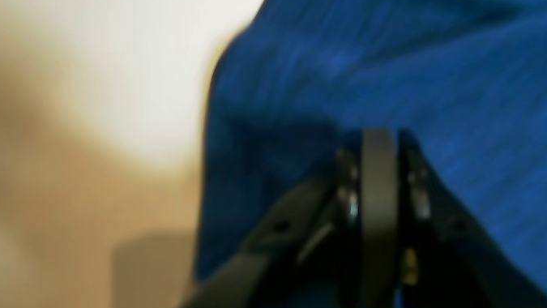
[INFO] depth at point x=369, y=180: 9.8 cm
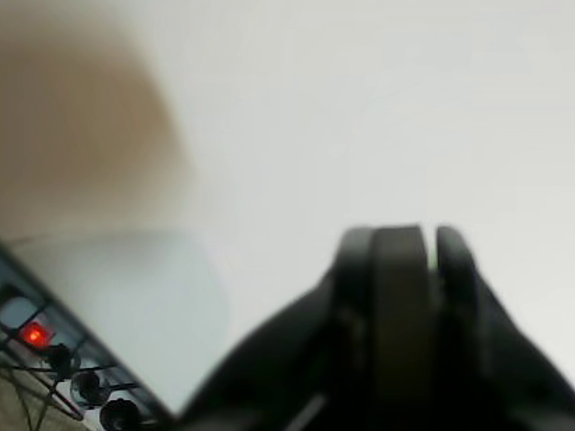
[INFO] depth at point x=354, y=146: 18.1 cm
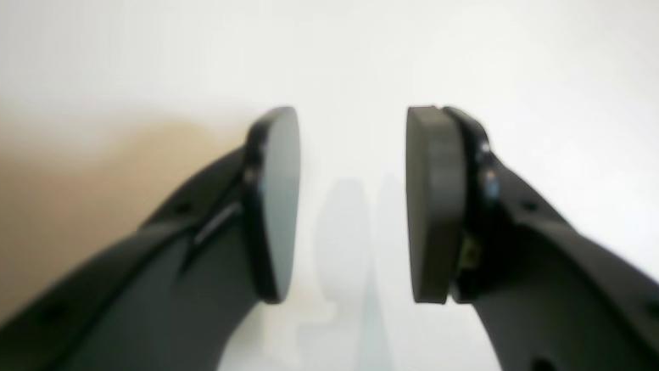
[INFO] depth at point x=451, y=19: 16.8 cm
